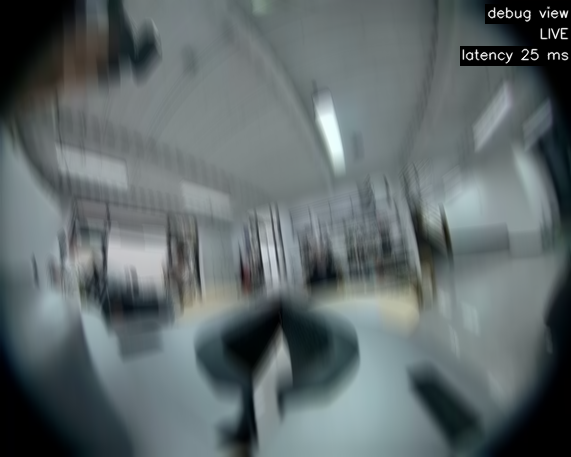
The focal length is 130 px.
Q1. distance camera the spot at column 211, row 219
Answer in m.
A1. 4.15 meters.

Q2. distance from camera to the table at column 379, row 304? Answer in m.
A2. 0.75 meters.

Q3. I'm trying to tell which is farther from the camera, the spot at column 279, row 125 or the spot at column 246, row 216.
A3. The spot at column 246, row 216.

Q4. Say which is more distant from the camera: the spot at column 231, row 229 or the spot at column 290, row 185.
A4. The spot at column 231, row 229.

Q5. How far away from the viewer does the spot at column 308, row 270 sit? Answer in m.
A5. 2.38 meters.

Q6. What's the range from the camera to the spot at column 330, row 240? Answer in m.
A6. 2.77 meters.

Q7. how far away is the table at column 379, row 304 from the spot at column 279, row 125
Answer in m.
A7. 2.17 meters.

